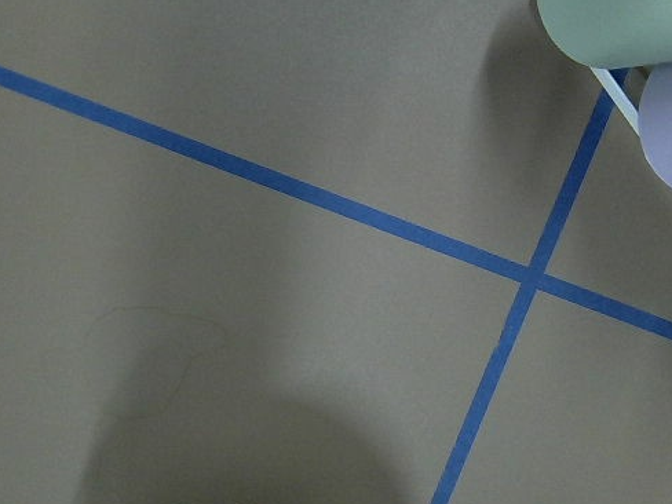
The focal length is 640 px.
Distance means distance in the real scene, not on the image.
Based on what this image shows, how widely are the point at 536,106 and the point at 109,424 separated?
305 millimetres

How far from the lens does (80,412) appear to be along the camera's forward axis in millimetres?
377

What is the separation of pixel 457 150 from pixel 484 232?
0.158 ft

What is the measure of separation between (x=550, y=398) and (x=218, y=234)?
0.214 meters

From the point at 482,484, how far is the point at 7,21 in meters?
0.374

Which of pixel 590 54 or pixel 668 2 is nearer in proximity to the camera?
pixel 668 2

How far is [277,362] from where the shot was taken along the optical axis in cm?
37.0

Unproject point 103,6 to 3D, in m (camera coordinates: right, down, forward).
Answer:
(-0.125, -0.133, 0.353)

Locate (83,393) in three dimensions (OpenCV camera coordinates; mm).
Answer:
(-146, 82, 376)

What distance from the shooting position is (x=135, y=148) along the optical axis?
0.360 meters

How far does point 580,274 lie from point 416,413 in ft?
0.408

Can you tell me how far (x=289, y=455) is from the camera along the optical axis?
37.5 cm

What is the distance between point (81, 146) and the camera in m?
0.361

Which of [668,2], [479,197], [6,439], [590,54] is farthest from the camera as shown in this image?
[6,439]

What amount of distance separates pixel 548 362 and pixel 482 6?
0.671ft

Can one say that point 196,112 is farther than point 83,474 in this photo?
No

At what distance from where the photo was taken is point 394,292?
1.192ft

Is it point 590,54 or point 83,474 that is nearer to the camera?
point 590,54

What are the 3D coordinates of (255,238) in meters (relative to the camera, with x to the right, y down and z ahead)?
(-0.045, -0.007, 0.363)

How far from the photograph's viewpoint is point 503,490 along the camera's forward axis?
0.373 meters

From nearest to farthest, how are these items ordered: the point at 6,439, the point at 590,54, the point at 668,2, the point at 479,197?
the point at 668,2, the point at 590,54, the point at 479,197, the point at 6,439

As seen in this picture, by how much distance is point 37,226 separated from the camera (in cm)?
36.7

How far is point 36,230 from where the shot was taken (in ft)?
1.204
